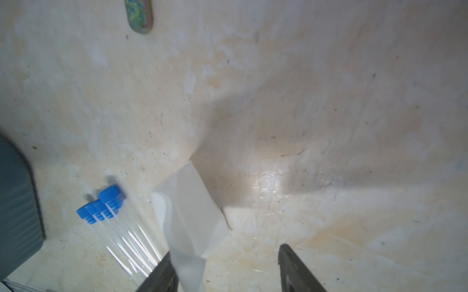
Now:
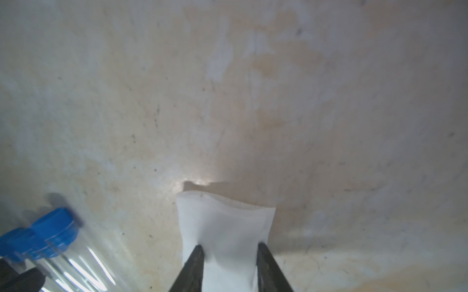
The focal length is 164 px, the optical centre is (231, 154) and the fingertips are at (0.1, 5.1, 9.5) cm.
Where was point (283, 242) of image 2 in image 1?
[252, 200]
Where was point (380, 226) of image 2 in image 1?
[313, 181]
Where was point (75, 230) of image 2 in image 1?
[121, 200]
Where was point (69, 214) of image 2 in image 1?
[117, 189]
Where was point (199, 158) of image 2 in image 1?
[187, 143]
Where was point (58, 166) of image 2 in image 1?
[111, 156]
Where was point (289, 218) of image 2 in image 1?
[251, 180]
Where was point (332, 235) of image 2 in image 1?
[283, 191]
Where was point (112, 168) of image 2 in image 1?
[140, 154]
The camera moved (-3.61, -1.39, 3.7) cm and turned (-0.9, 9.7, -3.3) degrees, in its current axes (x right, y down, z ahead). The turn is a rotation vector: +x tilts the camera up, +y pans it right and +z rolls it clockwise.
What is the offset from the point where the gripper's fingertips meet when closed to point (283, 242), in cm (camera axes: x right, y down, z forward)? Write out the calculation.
In image 1: (252, 200)
Lens distortion: small
With the camera's turn undone = (252, 200) rotated by (0.9, -9.7, 3.3) degrees = (222, 197)
Shift in x = 222 − 283 = -61 px
Pixels from centre = 222 − 231 = -9 px
Depth = (focal length × move right − pixels from centre × move ahead) ÷ shift = (164 × (-3.61) − (-9) × 3.7) ÷ (-61) = (-592.04 − (-33.3)) ÷ (-61) = -558.74 ÷ (-61) = 9.2 cm
Right of the camera ≈ 2.9 cm
Down from the camera ≈ 4.6 cm
From the fingertips = (right, down, depth) − fingertips = (2.9, 4.6, 9.2) − (0.1, 5.1, 9.5) = (2.8, -0.5, -0.3) cm
If I closed now, would that point be between the fingertips? maybe
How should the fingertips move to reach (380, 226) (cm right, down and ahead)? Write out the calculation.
In image 1: (313, 181)
Lens distortion: small
With the camera's turn undone = (313, 181) rotated by (0.9, -9.7, 3.3) degrees = (279, 180)
Shift in x = 279 − 380 = -101 px
Pixels from centre = 279 − 231 = 48 px
Depth = (focal length × move right − pixels from centre × move ahead) ÷ shift = (164 × (-3.61) − 48 × 3.7) ÷ (-101) = (-592.04 − 177.6) ÷ (-101) = -769.64 ÷ (-101) = 7.6 cm
Right of the camera ≈ 7.0 cm
Down from the camera ≈ 3.1 cm
From the fingertips = (right, down, depth) − fingertips = (7.0, 3.1, 7.6) − (0.1, 5.1, 9.5) = (6.9, -2.0, -1.9) cm
If I closed now, would that point be between the fingertips? no
